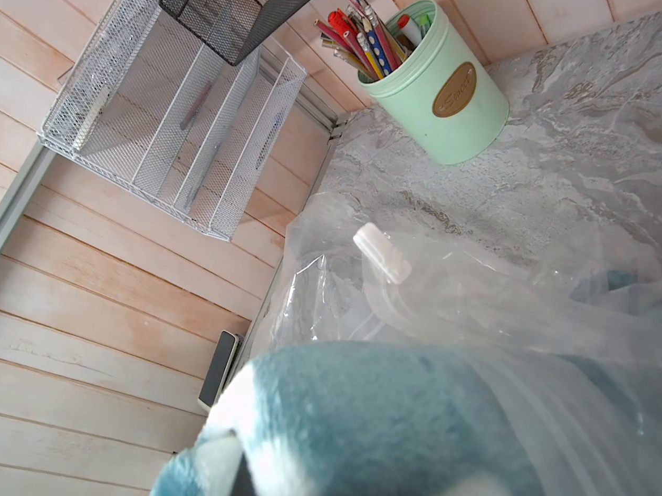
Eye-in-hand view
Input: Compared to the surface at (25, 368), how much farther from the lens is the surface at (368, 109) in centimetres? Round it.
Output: 19
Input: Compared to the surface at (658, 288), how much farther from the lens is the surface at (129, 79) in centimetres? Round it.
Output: 19
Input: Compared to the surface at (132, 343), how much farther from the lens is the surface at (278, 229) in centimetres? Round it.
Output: 13
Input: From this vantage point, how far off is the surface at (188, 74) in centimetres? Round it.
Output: 53
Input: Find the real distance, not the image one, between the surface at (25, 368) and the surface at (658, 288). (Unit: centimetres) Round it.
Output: 75
